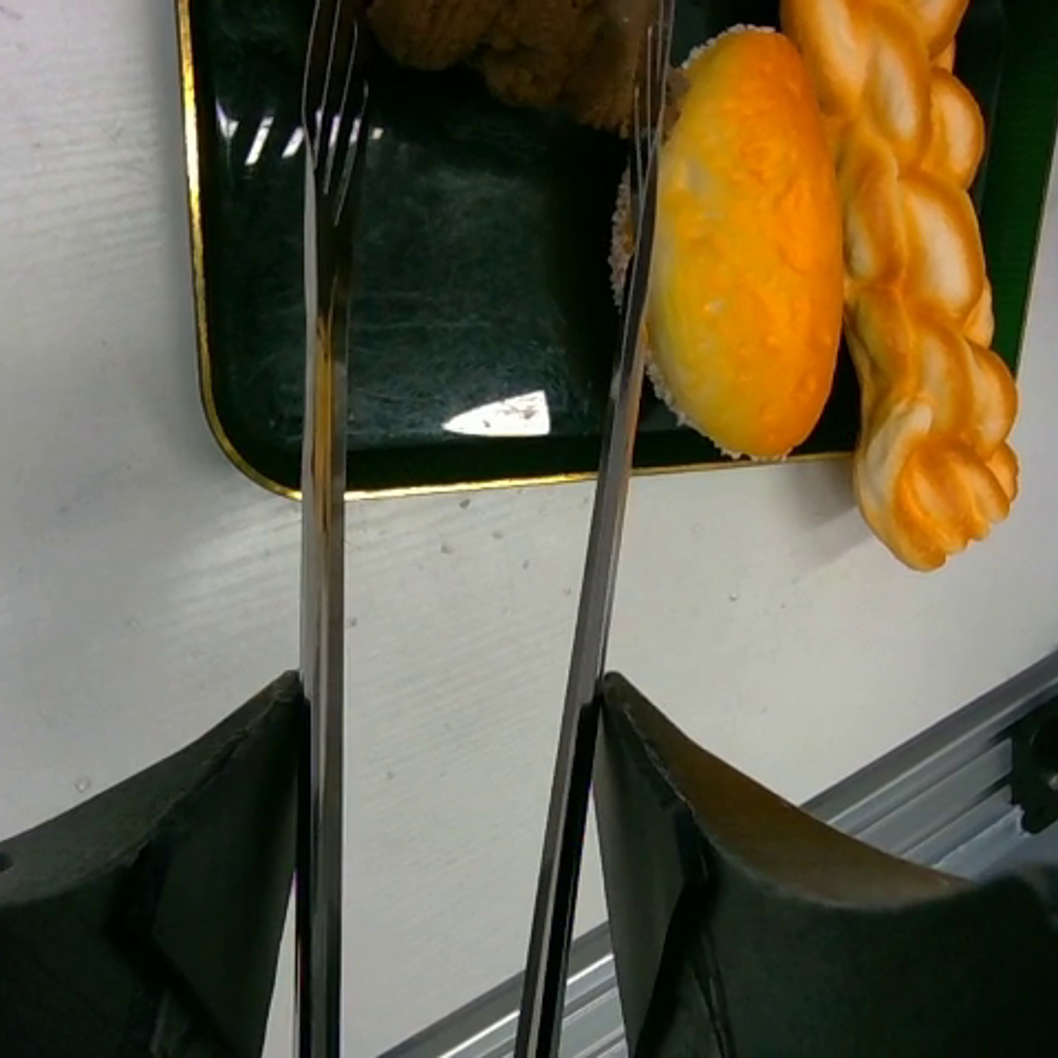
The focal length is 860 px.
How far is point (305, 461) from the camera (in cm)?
23.9
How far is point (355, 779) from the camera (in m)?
0.28
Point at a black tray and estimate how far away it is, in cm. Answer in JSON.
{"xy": [481, 303], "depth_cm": 25.5}
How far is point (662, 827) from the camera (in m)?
0.09
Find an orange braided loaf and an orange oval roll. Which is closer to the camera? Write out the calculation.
Orange braided loaf: pixel (935, 463), depth ≈ 30.7 cm
Orange oval roll: pixel (746, 265), depth ≈ 23.3 cm
Compare the depths: 23.3 < 30.7
Answer: orange oval roll
